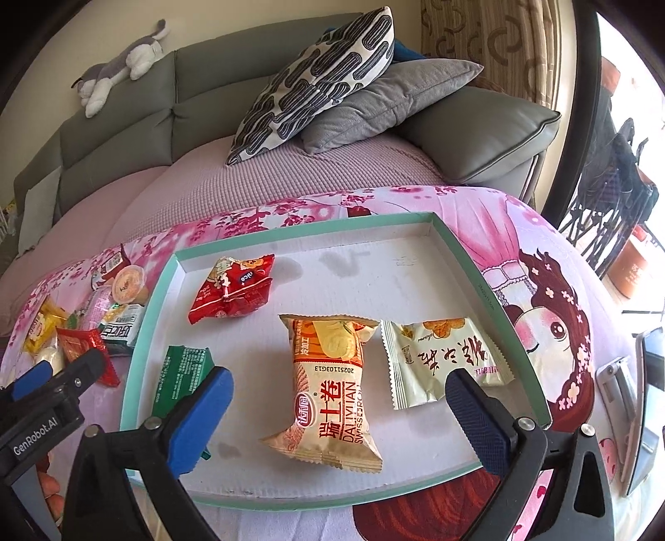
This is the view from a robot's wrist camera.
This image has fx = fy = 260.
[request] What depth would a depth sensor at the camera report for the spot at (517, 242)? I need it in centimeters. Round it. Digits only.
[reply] 26
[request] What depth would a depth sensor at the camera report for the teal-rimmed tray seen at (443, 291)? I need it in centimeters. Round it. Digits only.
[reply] 22
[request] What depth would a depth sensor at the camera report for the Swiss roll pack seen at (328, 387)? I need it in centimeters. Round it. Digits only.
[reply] 13
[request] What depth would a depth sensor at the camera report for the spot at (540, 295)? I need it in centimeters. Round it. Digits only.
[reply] 20
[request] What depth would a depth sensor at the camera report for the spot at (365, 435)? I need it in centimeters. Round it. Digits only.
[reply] 12
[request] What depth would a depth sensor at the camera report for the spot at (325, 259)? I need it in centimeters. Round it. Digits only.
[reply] 25
